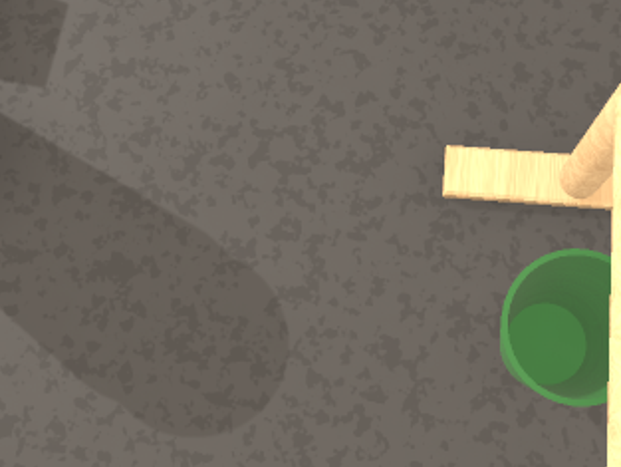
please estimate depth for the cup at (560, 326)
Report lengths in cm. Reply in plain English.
About 60.0cm.
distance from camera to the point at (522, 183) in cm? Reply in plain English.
That's 63.9cm.
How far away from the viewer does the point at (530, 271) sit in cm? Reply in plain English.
50.4cm, roughly.
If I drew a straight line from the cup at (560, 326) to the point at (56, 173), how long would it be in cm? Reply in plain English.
It comes to 31.0cm.
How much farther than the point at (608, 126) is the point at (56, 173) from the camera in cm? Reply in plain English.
My estimate is 16.5cm.
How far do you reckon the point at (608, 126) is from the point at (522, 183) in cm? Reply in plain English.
About 13.7cm.
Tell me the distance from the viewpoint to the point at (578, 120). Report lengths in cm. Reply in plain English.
The camera is 65.6cm from the point at (578, 120).
